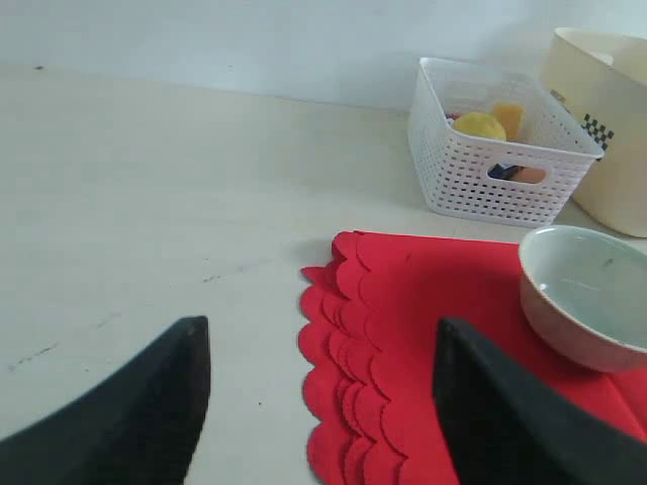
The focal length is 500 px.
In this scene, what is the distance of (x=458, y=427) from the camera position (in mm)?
103

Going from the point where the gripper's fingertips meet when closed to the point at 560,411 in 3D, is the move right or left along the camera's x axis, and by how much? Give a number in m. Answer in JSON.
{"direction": "right", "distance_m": 0.035}

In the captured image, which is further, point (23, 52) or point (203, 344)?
point (23, 52)

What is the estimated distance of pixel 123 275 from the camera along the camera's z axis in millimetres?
360

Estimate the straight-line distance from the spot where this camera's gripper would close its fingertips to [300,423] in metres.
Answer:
0.19

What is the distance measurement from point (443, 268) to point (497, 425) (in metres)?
0.33

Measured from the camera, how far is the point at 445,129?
0.45m

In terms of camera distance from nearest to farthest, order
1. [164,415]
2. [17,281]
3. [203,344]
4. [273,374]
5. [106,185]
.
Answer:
[164,415], [203,344], [273,374], [17,281], [106,185]

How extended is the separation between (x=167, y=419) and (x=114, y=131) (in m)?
0.49

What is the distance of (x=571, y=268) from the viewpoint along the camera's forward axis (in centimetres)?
40.3

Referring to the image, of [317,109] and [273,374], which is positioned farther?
[317,109]

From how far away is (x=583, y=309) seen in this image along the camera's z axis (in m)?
0.40

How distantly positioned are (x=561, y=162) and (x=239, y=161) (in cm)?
30.7

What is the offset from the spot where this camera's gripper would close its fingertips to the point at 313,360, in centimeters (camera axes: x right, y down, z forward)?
(-0.7, 6.0, 20.5)

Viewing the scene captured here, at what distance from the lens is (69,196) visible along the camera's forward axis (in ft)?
1.39

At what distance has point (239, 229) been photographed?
0.42 m

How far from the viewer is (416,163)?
561mm

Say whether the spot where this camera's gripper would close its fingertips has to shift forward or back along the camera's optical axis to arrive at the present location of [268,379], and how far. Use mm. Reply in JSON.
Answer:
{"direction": "forward", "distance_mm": 189}

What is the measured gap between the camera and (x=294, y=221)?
0.45m

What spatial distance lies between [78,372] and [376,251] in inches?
8.90

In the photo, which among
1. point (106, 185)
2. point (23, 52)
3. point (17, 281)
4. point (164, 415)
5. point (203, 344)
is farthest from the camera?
point (23, 52)

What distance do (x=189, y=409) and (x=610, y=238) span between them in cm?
38.8

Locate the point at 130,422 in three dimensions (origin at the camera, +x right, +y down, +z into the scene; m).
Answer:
(-0.028, 0.030, 0.074)

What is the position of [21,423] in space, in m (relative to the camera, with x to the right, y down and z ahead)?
(-0.158, 0.107, 0.265)

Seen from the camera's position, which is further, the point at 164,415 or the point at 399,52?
the point at 399,52

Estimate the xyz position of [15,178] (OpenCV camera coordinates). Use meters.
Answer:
(-0.263, -0.036, 0.433)

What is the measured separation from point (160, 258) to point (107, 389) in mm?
309
